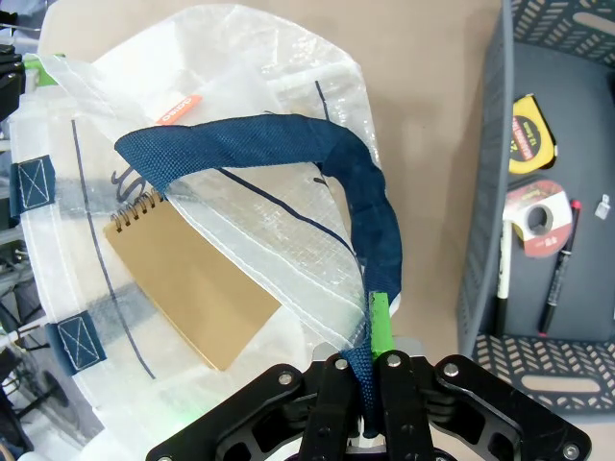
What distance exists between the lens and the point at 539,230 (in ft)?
0.895

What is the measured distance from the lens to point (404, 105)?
29.2 centimetres

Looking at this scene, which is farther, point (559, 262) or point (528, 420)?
point (559, 262)

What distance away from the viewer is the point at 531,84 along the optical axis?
0.253 metres

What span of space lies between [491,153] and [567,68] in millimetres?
160

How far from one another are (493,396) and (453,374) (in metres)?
0.015

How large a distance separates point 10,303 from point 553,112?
9.184ft

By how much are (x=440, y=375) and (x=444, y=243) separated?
239 mm

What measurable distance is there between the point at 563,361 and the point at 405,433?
11.37 inches

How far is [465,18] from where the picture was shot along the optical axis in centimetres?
25.5

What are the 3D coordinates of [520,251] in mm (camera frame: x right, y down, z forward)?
(204, 13, 292)

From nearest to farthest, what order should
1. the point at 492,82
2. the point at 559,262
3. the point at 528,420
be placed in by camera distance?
1. the point at 528,420
2. the point at 492,82
3. the point at 559,262

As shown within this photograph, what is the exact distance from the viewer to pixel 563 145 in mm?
257

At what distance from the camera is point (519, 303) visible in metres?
0.302

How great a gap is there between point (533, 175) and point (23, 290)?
2.602m

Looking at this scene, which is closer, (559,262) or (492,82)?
(492,82)

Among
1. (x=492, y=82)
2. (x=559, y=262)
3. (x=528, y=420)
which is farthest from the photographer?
(x=559, y=262)

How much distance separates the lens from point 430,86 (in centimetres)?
28.1

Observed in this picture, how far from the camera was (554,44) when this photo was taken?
0.721 feet

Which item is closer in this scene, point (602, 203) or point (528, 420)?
point (528, 420)

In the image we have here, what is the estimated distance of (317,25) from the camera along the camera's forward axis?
0.294 metres

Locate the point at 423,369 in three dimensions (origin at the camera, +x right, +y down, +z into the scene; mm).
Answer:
(36, 42, 101)

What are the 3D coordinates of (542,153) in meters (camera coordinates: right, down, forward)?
(0.203, -0.073, 0.248)
